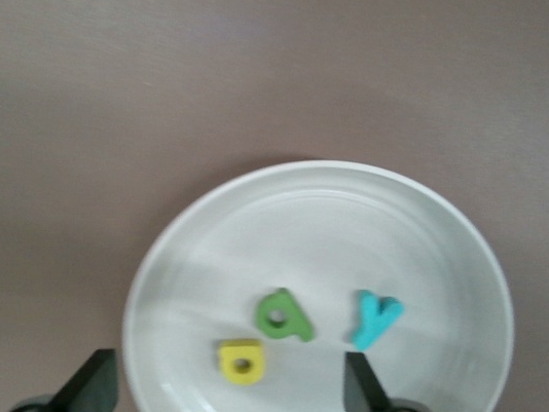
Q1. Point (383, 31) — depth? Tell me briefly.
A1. Approximately 20.1 centimeters.

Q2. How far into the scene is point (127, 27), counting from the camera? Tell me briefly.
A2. About 19.7 centimeters.

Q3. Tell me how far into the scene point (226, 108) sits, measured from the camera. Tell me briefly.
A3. Around 20.5 centimeters.

